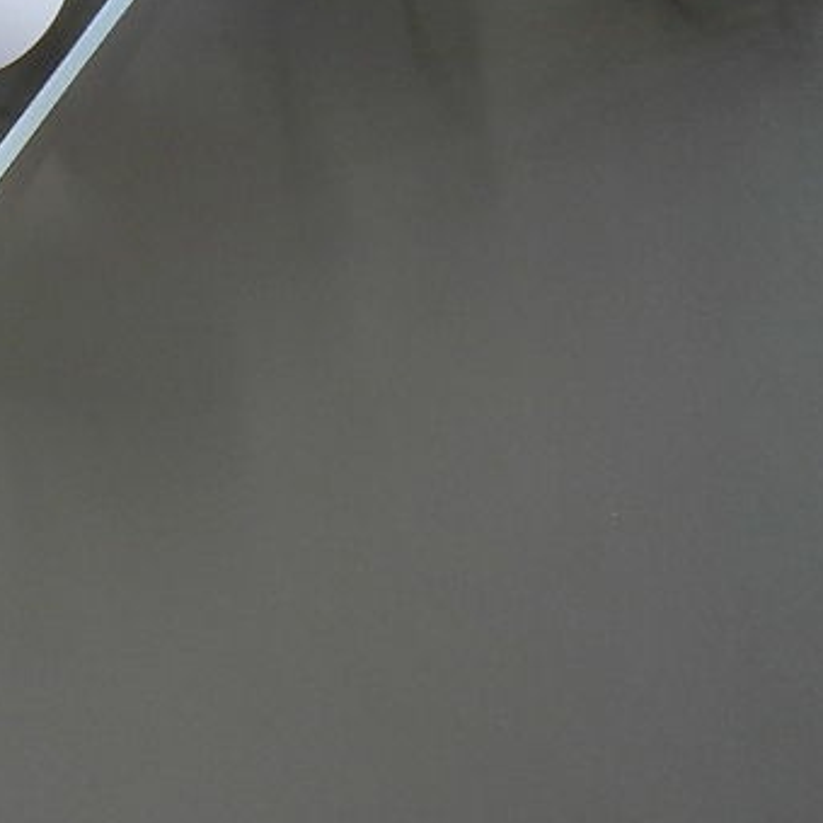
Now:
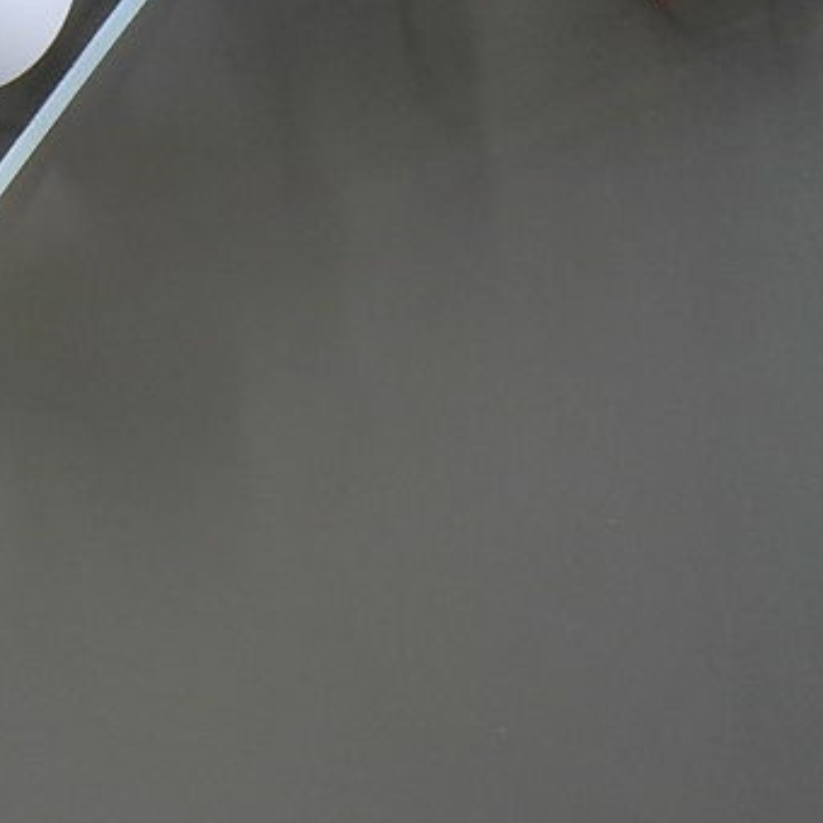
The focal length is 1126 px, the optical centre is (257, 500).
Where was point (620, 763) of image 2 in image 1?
[622, 756]
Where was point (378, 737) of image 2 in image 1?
[378, 729]
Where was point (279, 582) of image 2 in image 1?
[279, 573]
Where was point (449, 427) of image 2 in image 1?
[451, 417]
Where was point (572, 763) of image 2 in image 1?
[573, 756]
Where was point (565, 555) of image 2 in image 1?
[567, 547]
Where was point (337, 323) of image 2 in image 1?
[338, 311]
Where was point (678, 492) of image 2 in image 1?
[682, 483]
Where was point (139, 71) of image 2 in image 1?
[138, 55]
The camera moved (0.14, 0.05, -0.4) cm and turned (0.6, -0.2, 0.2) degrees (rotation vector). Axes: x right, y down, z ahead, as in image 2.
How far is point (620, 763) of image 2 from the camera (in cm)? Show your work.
Match in image 1: (622, 756)
Lens distortion: small
With the camera's turn undone = (622, 756) rotated by (-0.6, 0.2, -0.2) degrees = (628, 767)
Parallax in x = 628 − 620 = 8 px, too small to triangulate
Depth ≈ 38.1 cm
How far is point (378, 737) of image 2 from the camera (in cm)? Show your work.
Match in image 1: (378, 729)
Lens distortion: small
With the camera's turn undone = (378, 729) rotated by (-0.6, 0.2, -0.2) degrees = (383, 741)
Parallax in x = 383 − 378 = 5 px, too small to triangulate
Depth ≈ 38.7 cm
